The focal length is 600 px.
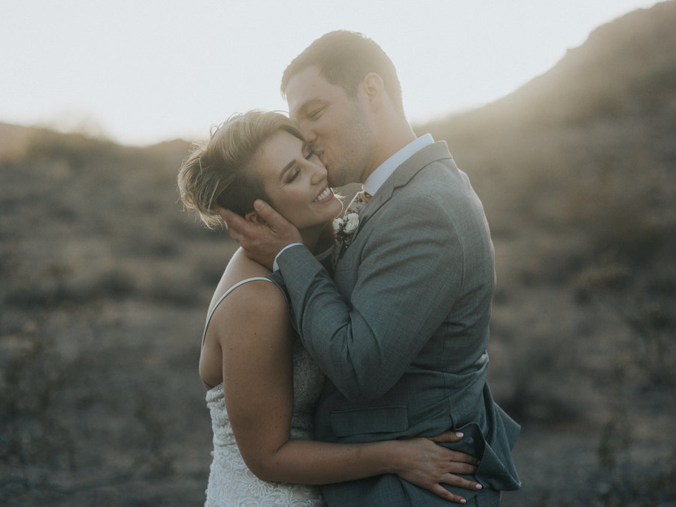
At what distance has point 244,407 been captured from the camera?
2.00m

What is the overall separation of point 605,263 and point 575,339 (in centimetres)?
431

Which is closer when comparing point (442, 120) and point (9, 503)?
point (9, 503)

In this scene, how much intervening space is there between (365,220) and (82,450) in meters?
5.76

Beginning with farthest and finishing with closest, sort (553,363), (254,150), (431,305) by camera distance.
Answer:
1. (553,363)
2. (254,150)
3. (431,305)

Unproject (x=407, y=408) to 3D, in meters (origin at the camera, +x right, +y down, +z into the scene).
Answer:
(0.23, 0.52, 2.00)

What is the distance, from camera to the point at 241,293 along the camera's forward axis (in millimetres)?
2057

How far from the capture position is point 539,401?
7632 mm

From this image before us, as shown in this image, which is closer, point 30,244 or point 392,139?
point 392,139

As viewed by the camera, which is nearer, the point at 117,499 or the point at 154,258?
the point at 117,499

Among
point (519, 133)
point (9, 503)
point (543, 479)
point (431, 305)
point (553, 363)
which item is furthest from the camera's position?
point (519, 133)

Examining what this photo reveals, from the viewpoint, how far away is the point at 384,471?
198 centimetres

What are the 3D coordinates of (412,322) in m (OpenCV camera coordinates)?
(0.22, 0.20, 1.77)

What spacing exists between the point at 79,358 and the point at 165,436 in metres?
1.62

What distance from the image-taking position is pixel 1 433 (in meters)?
5.40

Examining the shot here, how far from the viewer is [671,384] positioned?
5635 millimetres

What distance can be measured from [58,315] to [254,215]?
9515 mm

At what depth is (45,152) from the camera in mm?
21877

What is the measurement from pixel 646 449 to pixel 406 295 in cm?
597

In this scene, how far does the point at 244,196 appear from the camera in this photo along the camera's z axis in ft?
7.49

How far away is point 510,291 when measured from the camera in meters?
12.0

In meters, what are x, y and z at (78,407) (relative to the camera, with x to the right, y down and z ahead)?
(-3.30, 1.95, 7.56)

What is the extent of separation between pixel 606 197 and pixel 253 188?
43.7 feet
